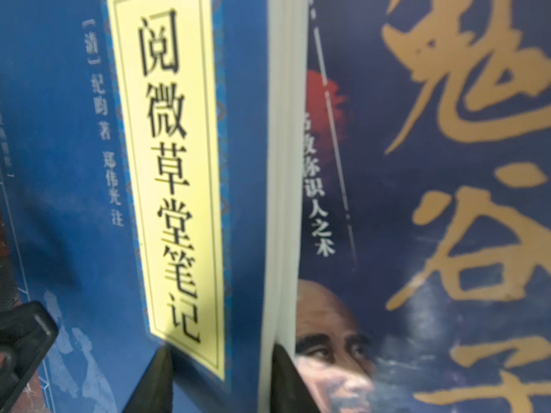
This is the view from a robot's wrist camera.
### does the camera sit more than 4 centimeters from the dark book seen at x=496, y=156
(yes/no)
Yes.

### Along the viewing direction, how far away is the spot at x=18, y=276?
~12.8 centimeters.

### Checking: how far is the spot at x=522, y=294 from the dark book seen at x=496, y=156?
~3.4 centimeters.

